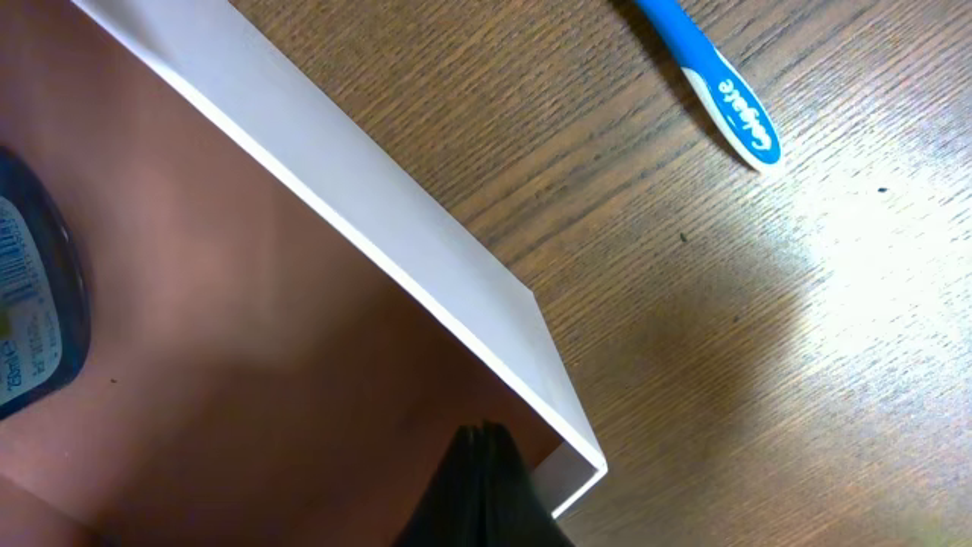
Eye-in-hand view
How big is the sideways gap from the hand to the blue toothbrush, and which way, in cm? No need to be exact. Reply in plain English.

7 cm right, more or less.

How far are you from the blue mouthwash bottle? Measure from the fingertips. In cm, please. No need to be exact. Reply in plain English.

Approximately 15 cm.

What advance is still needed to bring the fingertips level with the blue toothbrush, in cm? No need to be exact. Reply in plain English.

8 cm ahead.

